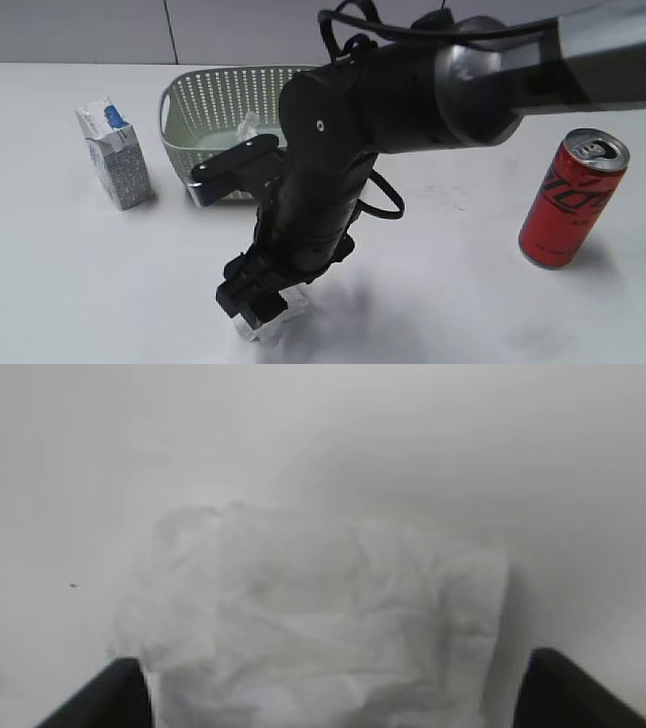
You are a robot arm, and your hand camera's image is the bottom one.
- How far are you from the crumpled white waste paper @ 319,626? Measure from the fingertips. Roughly is fine. Reply in plain English.
- Around 0.02 metres to the crumpled white waste paper @ 319,626.
